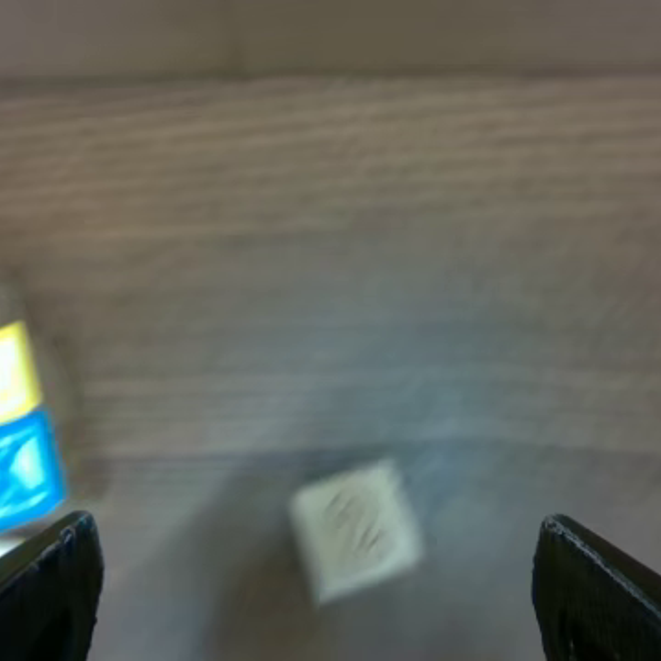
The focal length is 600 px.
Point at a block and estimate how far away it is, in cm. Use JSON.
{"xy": [353, 522], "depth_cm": 16.9}
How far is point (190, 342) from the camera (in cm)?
21.8
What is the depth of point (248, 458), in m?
0.204
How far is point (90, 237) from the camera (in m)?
0.233
